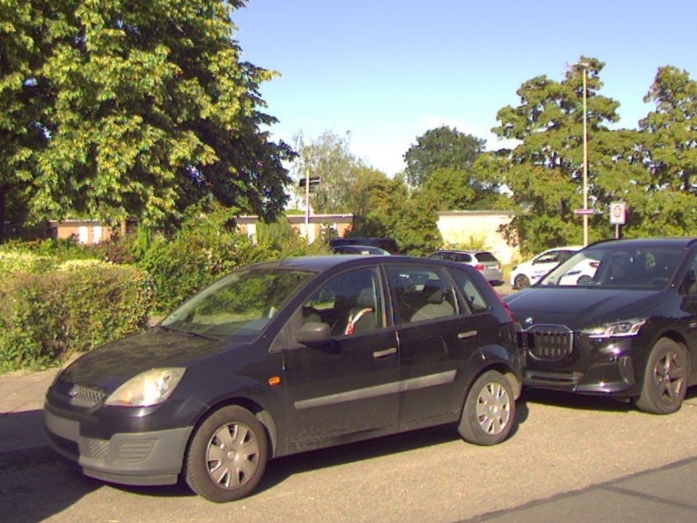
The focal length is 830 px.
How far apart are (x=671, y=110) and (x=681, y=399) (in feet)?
108

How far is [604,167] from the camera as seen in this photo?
36.4 meters

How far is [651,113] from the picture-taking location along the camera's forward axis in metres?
38.8

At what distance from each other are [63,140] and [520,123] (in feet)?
95.0

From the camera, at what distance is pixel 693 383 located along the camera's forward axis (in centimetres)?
878

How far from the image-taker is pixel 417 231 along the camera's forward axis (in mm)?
41719

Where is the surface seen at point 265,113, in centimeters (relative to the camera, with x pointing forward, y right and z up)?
(2107, -216, 362)

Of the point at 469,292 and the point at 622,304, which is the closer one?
the point at 469,292

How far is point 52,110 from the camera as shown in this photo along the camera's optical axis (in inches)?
578

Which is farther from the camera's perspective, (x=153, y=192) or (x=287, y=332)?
(x=153, y=192)

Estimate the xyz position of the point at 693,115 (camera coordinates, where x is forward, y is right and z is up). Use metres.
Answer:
(38.19, 14.30, 6.01)

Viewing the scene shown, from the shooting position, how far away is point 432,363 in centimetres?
625

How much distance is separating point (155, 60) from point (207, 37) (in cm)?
222

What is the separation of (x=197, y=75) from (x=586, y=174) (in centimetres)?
2470

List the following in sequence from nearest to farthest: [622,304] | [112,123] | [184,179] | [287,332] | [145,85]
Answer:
[287,332] → [622,304] → [112,123] → [145,85] → [184,179]

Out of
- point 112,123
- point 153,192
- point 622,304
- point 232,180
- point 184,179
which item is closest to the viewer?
point 622,304

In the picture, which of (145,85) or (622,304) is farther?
(145,85)

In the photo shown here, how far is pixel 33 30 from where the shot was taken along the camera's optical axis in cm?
1673

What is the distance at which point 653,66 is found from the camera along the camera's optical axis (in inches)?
1564

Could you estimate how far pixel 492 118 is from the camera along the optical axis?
130 ft

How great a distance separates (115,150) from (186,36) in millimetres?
3417

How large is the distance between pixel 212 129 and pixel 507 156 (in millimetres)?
25089

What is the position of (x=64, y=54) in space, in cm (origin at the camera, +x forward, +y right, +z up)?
(1349, -483, 338)
